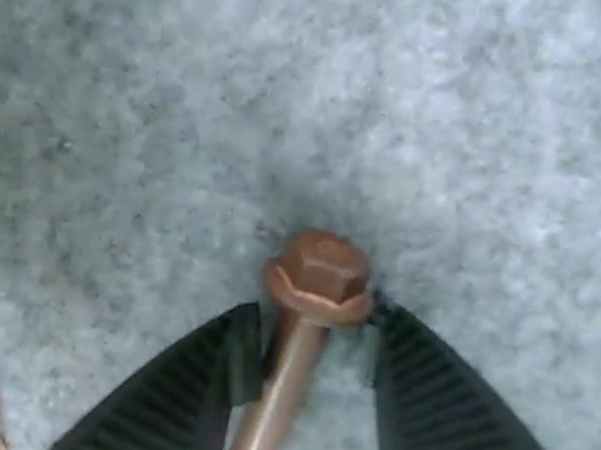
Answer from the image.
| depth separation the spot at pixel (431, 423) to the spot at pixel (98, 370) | 47 mm |
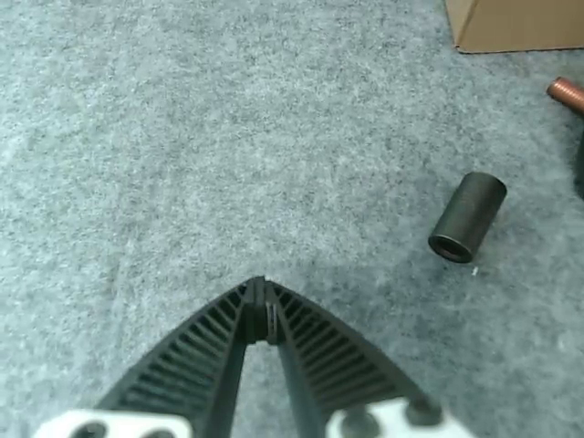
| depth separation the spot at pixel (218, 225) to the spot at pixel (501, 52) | 32 mm |
